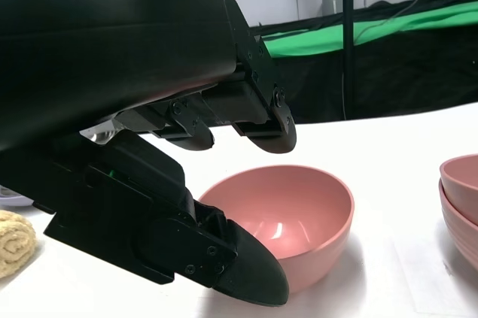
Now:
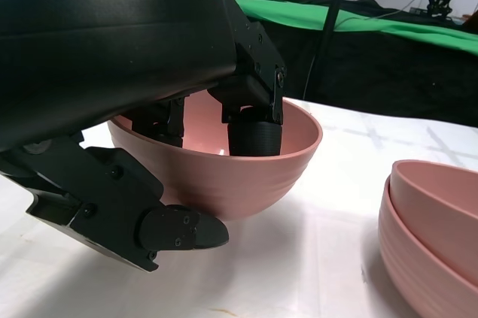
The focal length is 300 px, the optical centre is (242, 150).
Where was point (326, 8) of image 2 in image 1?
[340, 26]
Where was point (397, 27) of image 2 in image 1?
[416, 21]
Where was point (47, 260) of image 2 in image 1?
[186, 306]
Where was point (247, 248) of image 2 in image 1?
[335, 266]
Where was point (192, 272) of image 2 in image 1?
[296, 295]
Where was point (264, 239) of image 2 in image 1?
[348, 255]
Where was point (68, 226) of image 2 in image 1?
on the gripper
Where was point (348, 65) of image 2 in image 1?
[378, 71]
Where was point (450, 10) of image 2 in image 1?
out of view
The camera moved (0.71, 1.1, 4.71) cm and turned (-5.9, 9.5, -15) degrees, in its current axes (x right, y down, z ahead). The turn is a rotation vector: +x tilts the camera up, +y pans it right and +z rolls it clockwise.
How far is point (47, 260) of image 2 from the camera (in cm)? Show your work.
In image 1: (186, 306)
Lens distortion: small
Without the rotation = (186, 306) rotated by (5.9, -9.5, 15) degrees = (101, 250)
Shift in x = 101 - 47 = 54 px
Pixels from centre = 101 - 242 = -141 px
Depth = (focal length * move right - pixels from centre * move ahead) / shift = (300 * 0.71 - (-141) * 4.71) / 54 = (213 - (-664.11)) / 54 = 877.11 / 54 = 16.2 cm
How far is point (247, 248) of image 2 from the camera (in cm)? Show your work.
In image 1: (335, 266)
Lens distortion: small
Without the rotation = (335, 266) rotated by (5.9, -9.5, 15) degrees = (254, 242)
Shift in x = 254 - 247 = 7 px, too small to triangulate
Depth ≈ 19.0 cm
